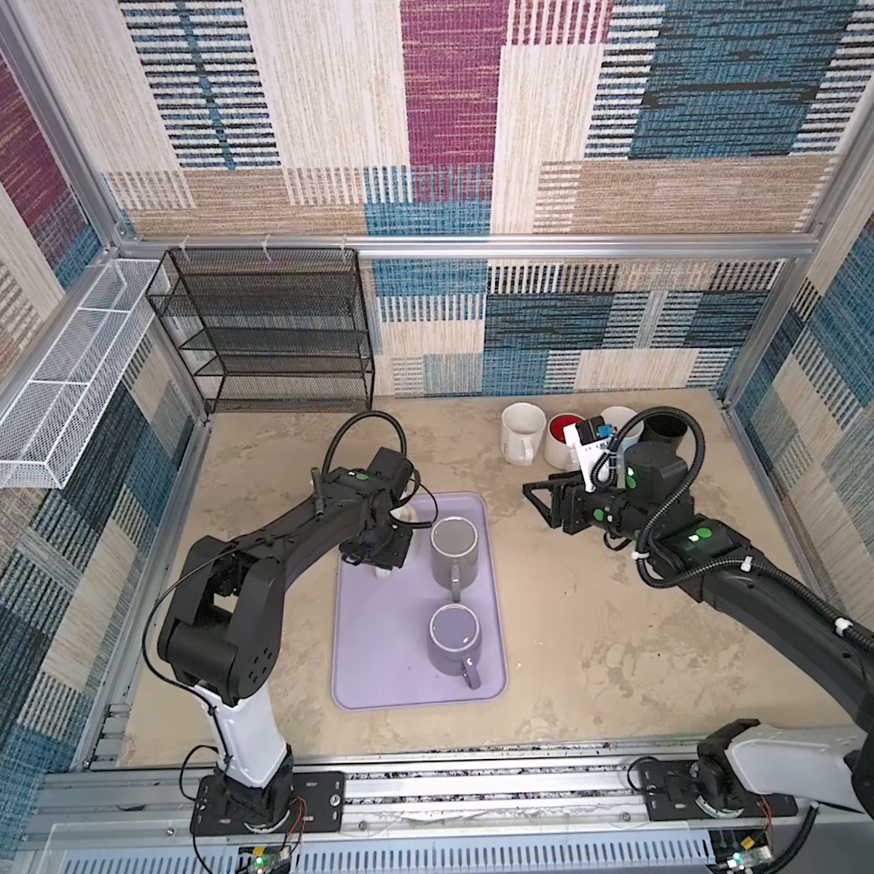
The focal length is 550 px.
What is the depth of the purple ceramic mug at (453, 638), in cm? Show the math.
Edges: (453, 601), (453, 676)
Physical size ~ 10.7 cm
Size in pixels = 676 - 601 = 75 px
Distance from the camera = focal length * physical size / size in pixels = 550 * 10.7 / 75 = 78.5 cm
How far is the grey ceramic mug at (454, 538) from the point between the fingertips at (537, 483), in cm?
16.9
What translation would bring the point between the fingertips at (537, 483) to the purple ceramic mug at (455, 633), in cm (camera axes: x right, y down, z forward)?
-11.9, 21.9, 0.4
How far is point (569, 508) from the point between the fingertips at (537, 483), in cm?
10.5
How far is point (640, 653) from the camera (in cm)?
88.0
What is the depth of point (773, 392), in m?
1.122
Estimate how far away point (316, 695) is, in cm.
84.1
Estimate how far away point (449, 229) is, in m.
0.968
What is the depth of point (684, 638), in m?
0.893
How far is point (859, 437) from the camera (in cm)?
89.2
